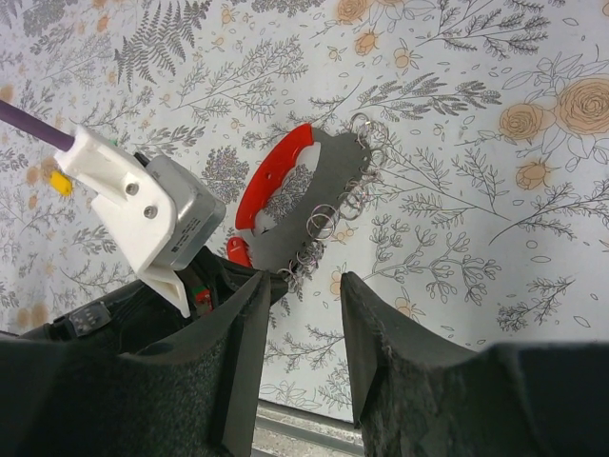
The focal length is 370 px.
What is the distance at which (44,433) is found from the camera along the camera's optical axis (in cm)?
3.0

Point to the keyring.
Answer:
(315,218)

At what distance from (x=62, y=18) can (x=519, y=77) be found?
598mm

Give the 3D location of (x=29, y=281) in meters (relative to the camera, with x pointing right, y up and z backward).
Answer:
(-0.391, -0.068, -0.518)

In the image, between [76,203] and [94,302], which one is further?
[76,203]

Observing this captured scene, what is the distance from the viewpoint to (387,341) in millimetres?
82

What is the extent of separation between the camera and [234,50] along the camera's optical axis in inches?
15.05

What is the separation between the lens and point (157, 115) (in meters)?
0.426

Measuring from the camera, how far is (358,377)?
110 mm

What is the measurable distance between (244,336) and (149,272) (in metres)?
0.088

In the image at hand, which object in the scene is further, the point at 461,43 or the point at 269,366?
the point at 269,366

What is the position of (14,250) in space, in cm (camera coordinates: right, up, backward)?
(-42.9, -2.7, -53.9)

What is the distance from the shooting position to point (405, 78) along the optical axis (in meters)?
0.301

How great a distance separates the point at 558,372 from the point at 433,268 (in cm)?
26.0

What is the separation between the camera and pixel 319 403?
31.6cm

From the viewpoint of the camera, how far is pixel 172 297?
7.16 inches

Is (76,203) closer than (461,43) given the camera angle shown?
No

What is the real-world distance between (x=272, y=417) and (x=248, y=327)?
27.3cm
